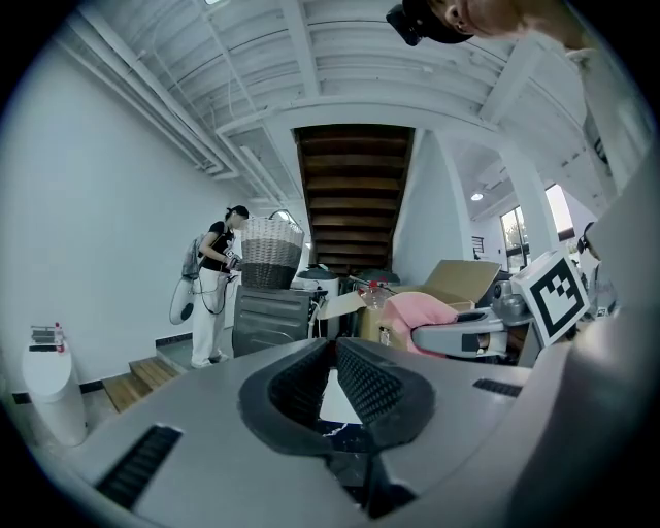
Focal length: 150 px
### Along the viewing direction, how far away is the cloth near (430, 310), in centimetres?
Somewhere near 16.8cm.

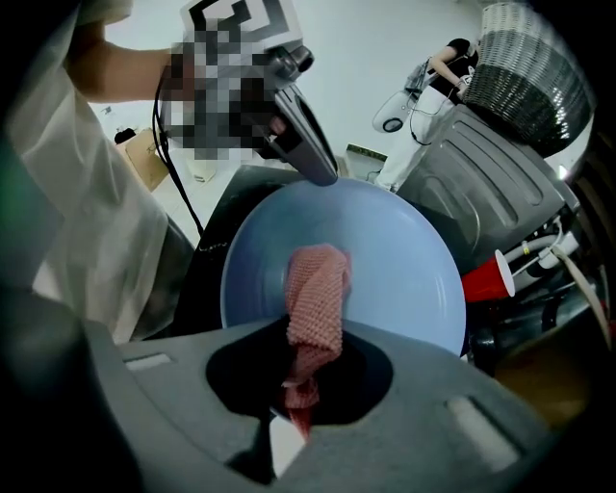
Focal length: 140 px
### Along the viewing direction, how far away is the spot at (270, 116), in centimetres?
Somewhere near 8.9cm.

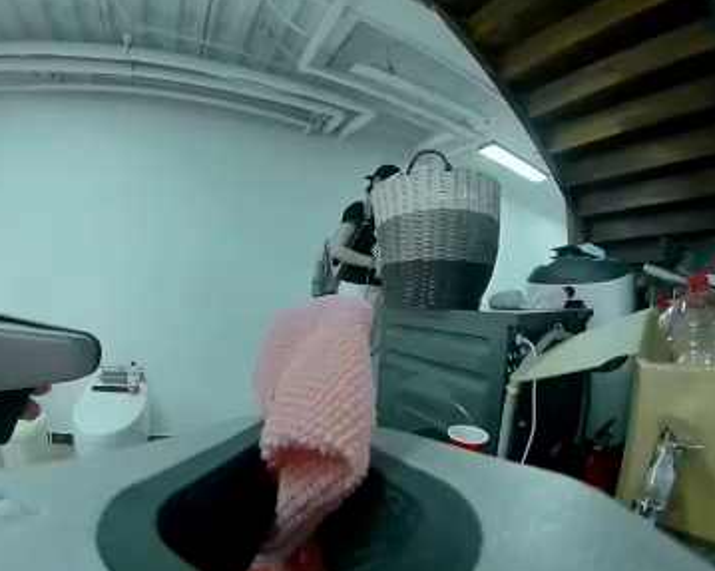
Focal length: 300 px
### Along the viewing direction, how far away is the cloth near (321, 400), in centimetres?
Somewhere near 7.4cm.

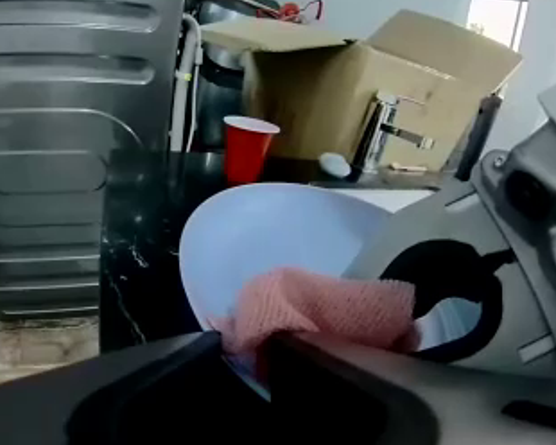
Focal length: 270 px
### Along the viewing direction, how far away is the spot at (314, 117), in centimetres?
Somewhere near 59.0cm.

